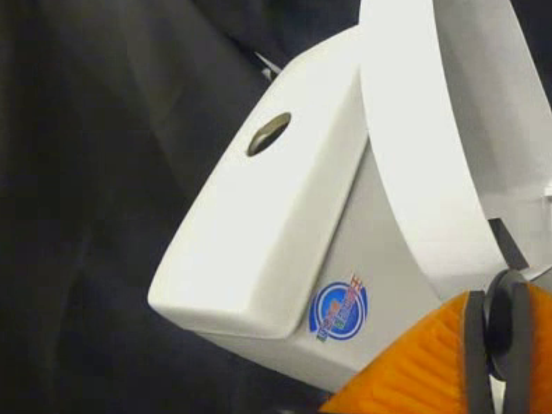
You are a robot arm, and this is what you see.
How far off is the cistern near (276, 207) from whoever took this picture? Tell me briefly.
The depth of the cistern near (276, 207) is 11.3 in.
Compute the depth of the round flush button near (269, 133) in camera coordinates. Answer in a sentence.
The camera sees the round flush button near (269, 133) at a depth of 14.9 in.
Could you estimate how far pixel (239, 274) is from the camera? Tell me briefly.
Pixel (239, 274) sits 10.6 in from the camera.
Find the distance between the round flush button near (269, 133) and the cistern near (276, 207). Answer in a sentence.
The round flush button near (269, 133) and the cistern near (276, 207) sit about 4.5 in from each other.
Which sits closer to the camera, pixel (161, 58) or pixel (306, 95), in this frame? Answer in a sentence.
When pixel (161, 58) and pixel (306, 95) are compared by distance to the camera, the closer is pixel (306, 95).
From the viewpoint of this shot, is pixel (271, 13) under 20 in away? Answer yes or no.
no
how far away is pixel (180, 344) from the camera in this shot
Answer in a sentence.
As far as I can tell, pixel (180, 344) is 38.7 in from the camera.
